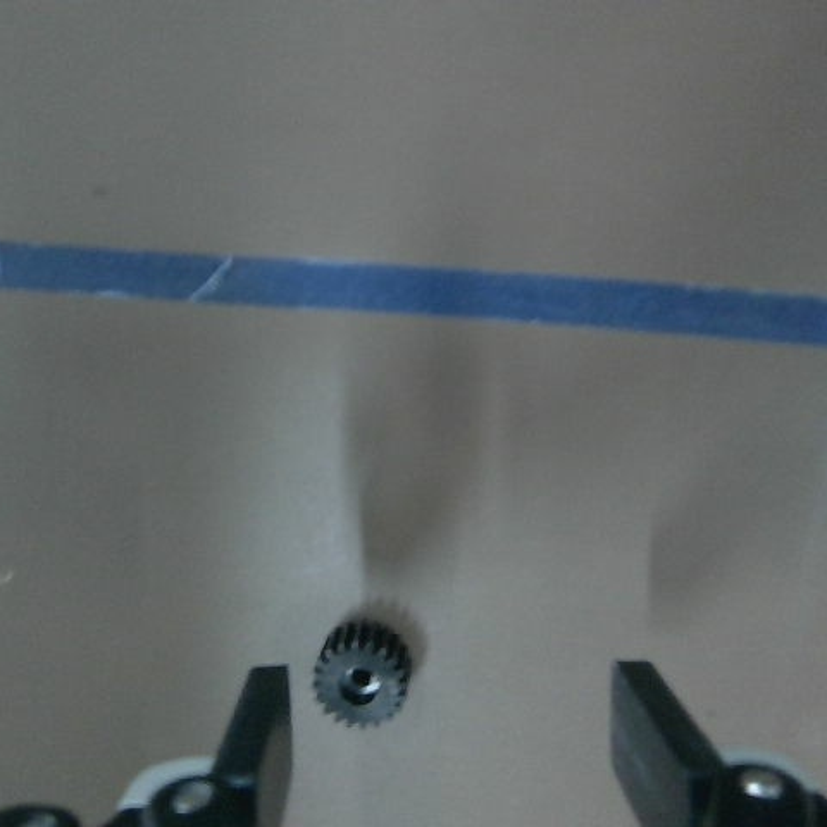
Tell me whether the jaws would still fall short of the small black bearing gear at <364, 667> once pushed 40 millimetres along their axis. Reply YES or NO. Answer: NO
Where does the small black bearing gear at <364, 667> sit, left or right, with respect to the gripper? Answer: left
